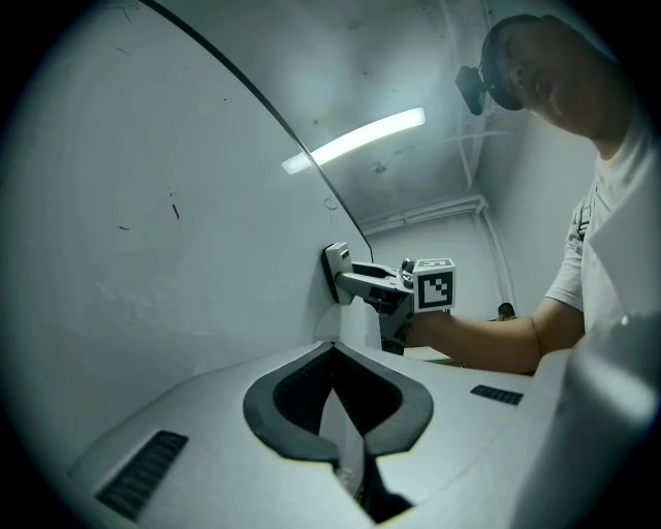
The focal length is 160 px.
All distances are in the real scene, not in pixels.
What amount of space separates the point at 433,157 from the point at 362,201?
4.360 ft

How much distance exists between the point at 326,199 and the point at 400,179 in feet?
7.859

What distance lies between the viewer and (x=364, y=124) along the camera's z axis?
1.131m

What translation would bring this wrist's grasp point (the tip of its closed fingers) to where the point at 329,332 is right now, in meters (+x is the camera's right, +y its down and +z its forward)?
(-0.009, 0.062, 0.144)

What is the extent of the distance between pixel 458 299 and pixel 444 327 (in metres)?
2.596

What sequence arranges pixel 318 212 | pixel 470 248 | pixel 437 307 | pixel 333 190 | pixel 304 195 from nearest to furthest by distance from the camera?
pixel 437 307 < pixel 304 195 < pixel 318 212 < pixel 333 190 < pixel 470 248

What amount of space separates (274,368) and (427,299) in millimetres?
210

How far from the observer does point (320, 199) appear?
1.056ft

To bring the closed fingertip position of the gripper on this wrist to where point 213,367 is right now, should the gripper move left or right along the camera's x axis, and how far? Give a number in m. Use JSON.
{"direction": "left", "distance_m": 0.094}

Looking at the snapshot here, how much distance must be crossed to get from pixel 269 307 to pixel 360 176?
8.042 ft

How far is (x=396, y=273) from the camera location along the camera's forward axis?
0.913 ft

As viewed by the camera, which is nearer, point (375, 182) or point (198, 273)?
point (198, 273)

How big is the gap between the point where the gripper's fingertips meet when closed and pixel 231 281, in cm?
10.0

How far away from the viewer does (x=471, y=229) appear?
2.093 m

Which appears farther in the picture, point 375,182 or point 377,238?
point 377,238

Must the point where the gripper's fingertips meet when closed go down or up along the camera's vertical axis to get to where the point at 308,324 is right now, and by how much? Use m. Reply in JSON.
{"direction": "down", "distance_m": 0.029}

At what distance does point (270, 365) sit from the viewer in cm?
7.1

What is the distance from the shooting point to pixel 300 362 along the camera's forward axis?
7.7cm

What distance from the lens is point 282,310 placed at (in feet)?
0.547

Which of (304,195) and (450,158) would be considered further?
(450,158)

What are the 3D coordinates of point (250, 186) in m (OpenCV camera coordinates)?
(-0.089, -0.086, 0.150)

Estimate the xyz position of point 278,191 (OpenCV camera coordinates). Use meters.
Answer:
(-0.071, -0.099, 0.195)

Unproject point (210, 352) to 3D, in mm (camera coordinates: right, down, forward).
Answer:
(-88, 64, 88)

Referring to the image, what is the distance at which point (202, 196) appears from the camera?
101mm

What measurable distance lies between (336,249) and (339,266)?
0.029 m

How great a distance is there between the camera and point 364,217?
2879 millimetres

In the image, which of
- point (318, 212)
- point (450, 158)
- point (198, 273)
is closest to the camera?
point (198, 273)
